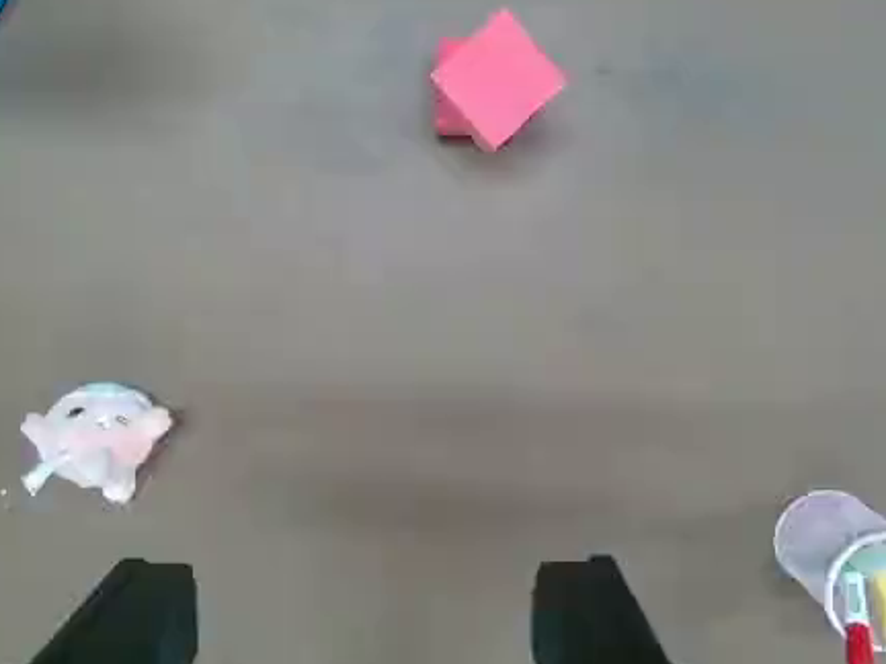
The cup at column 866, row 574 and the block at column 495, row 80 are 41.5 centimetres apart.
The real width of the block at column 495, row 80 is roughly 6.1 centimetres.
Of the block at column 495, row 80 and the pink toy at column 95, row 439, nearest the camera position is the block.
